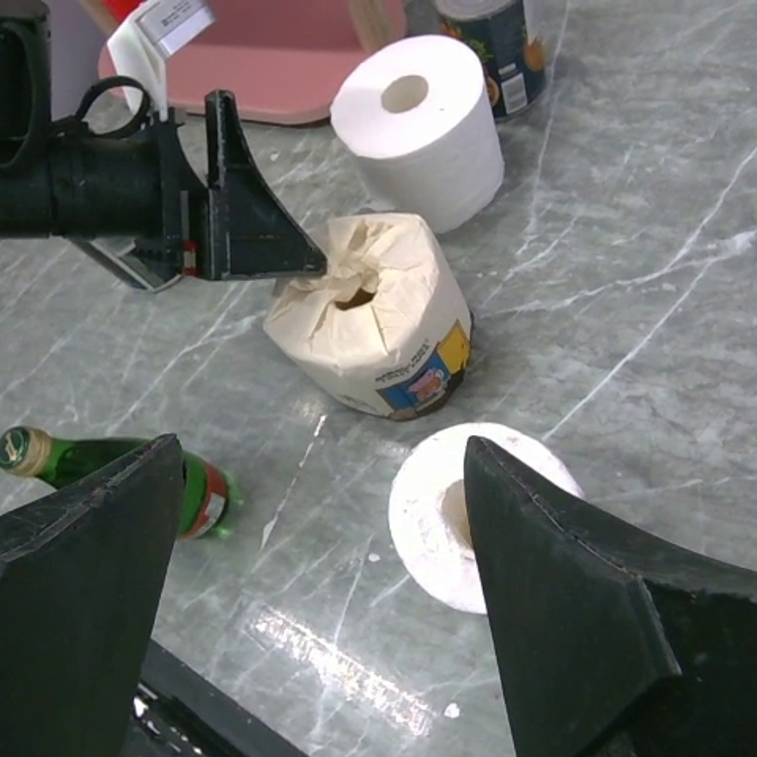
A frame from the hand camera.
If the plain white roll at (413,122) is to end up where the green bottle at (27,453) is now, must it go right or left in the camera view?
Left

Compared with the plain white roll, does the green bottle at (27,453) have more room between it and the photo's bottom edge?
No

Which way should the green bottle at (27,453) slide to reach the nearer side edge of the photo, left or right?
Left

If the picture were mirrored top-to-bottom, would the plain white roll then sit nearer the top edge than the green bottle at (27,453)?
No

